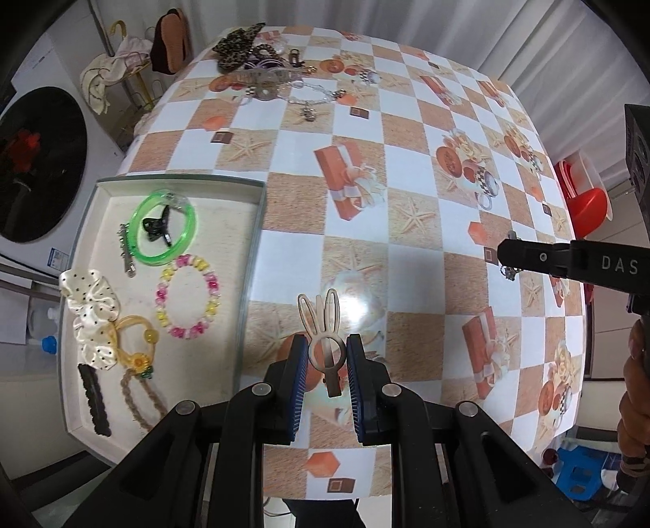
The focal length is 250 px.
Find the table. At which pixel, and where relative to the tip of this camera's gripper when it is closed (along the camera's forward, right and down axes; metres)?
(406, 228), offset (0.116, 0.082, -0.086)

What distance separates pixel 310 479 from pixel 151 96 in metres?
1.358

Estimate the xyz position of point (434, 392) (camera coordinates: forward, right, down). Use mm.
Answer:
(213, 105, 113)

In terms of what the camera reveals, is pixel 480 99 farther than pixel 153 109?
Yes

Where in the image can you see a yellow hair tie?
(136, 341)

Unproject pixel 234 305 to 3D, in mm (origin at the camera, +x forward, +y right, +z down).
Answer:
(204, -80, 24)

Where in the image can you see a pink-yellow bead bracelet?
[189, 299]

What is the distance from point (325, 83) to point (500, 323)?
39.8cm

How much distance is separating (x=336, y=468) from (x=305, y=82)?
47.4 cm

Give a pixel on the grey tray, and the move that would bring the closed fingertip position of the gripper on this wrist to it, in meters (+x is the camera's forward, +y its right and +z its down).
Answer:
(252, 260), offset (0.076, -0.064, -0.049)

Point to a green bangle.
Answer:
(165,228)

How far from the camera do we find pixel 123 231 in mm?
193

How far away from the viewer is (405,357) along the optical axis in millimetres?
217

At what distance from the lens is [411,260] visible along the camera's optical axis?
0.239 metres

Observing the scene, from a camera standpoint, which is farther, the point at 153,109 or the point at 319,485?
the point at 153,109

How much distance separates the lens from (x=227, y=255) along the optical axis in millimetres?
212

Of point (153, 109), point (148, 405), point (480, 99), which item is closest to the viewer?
point (148, 405)

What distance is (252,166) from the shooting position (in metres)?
0.240

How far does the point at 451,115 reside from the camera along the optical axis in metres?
0.309

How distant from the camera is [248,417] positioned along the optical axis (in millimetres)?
64

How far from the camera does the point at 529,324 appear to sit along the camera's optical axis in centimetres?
24.5

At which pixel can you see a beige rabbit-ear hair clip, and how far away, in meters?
[323,329], 0.125 meters

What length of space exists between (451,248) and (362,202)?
4.28 inches
